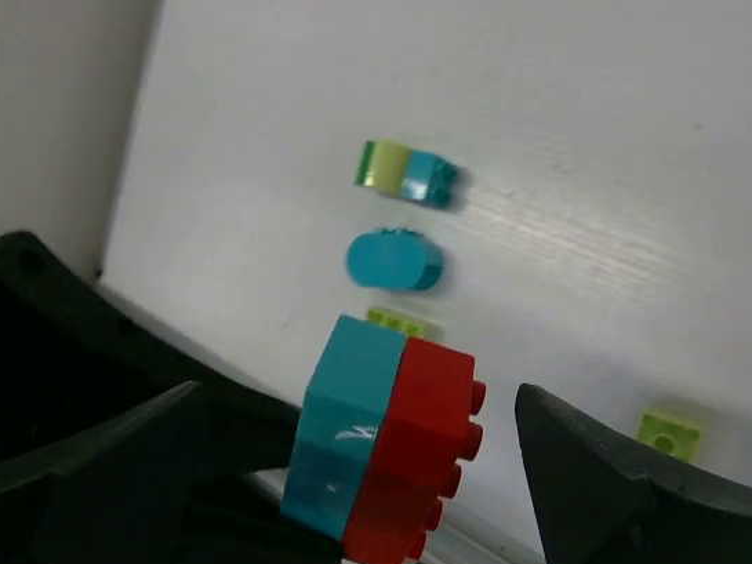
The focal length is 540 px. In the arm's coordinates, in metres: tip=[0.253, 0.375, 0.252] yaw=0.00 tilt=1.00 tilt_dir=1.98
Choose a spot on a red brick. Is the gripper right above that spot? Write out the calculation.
Red brick: pixel (424, 441)
Going straight down, the gripper lands at: (359, 396)
Gap right in the image ≈ 0.021 m
Gap up in the image ≈ -0.010 m
Image right, in the arm's axes = (cos(yaw), sin(yaw)) = (cos(0.00), sin(0.00)) = (1.000, 0.000)
Image up, in the arm's axes = (-sin(yaw), cos(yaw)) = (0.000, 1.000)
Move = gap right × image right + gap up × image up = 0.021 × (1.000, 0.000) + (-0.010) × (0.000, 1.000) = (0.021, -0.010) m
Goal = tip + move = (0.253, 0.375) + (0.021, -0.010) = (0.274, 0.365) m
Distance to move = √(0.021² + (-0.010)²) = 0.023 m
Lined up (within 0.02 m)? 0.023 ≥ 0.02, so no
